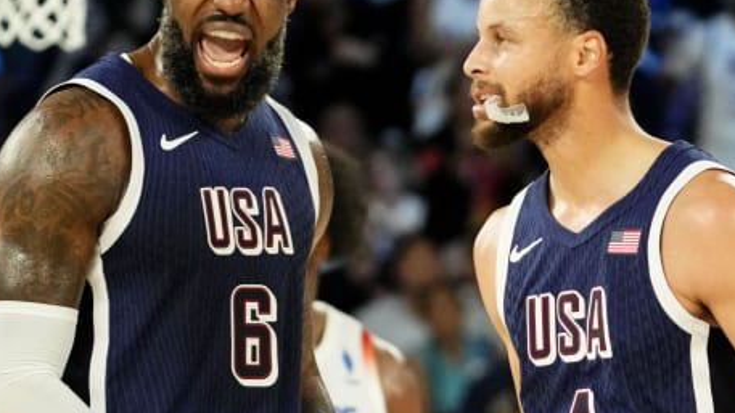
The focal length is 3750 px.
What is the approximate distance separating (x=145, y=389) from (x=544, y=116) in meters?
1.42

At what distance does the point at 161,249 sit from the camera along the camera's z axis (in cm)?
821

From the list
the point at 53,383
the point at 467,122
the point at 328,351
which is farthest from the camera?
the point at 467,122

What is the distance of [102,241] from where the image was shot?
8114mm

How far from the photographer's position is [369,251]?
20101 millimetres

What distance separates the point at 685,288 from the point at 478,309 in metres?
10.9

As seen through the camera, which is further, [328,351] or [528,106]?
[328,351]

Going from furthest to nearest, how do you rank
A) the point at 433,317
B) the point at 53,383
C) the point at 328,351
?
the point at 433,317 → the point at 328,351 → the point at 53,383

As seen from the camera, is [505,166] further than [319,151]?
Yes

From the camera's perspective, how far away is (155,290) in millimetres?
8207

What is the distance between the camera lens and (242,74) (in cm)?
860

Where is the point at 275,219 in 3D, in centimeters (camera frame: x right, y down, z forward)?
(-21, 3, 865)

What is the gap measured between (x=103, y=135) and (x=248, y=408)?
2.40 feet

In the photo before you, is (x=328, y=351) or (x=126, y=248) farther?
(x=328, y=351)

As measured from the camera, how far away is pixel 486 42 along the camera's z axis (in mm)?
9203

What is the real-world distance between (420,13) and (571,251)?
14.9m

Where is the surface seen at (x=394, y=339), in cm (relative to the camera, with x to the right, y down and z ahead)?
(14, 66, 1868)

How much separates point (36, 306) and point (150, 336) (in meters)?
0.43

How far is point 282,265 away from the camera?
8624mm

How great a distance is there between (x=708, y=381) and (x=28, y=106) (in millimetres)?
12788

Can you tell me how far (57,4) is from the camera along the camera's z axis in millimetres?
11668

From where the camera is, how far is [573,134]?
9108 millimetres

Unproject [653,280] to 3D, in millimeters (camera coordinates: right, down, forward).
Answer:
(643, 166, 8430)
